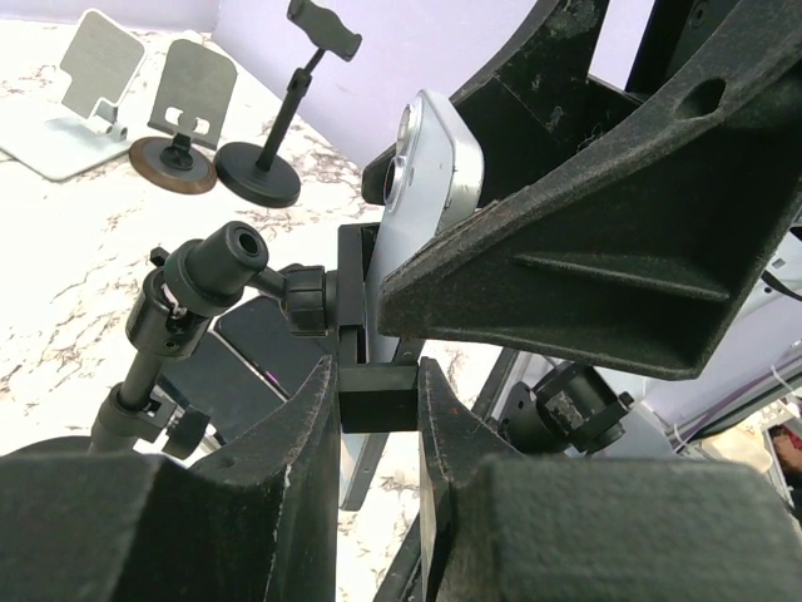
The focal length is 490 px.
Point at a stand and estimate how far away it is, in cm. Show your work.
Pixel: (65, 138)
Edge pixels: (28, 166), (141, 43)
Apparent size = sqrt((141 - 28)^2 + (166 - 43)^2) = 167 px
Real size: about 15.5 cm
Distance from the camera = focal length * real size / apparent size = 490 * 15.5 / 167 = 45.5 cm
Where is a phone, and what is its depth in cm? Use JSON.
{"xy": [435, 172], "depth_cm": 12.2}
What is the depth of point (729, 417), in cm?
72.3
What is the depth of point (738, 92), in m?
0.09
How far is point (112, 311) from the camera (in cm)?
40.3
